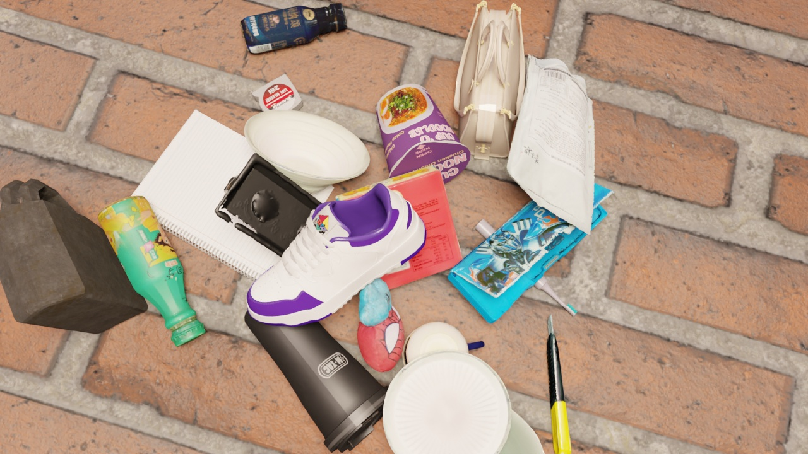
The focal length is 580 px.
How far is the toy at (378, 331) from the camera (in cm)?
76.1
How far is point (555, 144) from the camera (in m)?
0.778
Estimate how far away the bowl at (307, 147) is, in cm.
81.9
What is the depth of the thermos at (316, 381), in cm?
75.5
